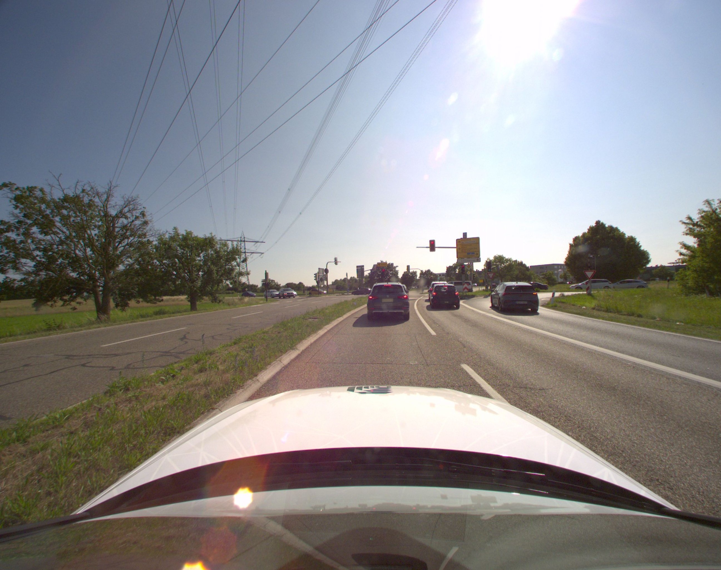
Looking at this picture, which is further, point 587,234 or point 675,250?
point 587,234

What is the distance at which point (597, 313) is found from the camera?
1233 centimetres

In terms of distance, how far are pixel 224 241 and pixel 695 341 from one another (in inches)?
957

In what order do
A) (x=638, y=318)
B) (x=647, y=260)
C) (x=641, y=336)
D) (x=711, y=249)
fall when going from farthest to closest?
1. (x=647, y=260)
2. (x=711, y=249)
3. (x=638, y=318)
4. (x=641, y=336)

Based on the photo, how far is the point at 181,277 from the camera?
20112 mm

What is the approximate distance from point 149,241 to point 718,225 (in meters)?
35.0

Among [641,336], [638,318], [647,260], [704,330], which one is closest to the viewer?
[641,336]

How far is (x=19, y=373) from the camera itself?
4.91 m

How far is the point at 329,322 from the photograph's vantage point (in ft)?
33.5

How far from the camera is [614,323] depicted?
949 cm

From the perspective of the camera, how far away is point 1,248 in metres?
11.4

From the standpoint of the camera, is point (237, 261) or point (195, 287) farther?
point (237, 261)

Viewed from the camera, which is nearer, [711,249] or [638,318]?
[638,318]

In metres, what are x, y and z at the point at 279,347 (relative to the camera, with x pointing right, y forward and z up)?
(-1.92, 6.02, -1.41)

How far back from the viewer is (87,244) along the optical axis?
38.8 feet

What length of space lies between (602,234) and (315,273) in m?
43.4

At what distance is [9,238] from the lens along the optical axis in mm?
12335

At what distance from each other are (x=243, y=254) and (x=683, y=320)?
23992 mm

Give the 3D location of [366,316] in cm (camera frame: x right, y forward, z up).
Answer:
(5, 1290, -156)

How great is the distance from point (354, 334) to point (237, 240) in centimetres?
1665

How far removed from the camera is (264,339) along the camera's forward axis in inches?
274

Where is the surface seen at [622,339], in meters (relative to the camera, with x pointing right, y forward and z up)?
(6.51, 6.83, -1.41)

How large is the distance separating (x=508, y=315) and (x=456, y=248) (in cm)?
2184
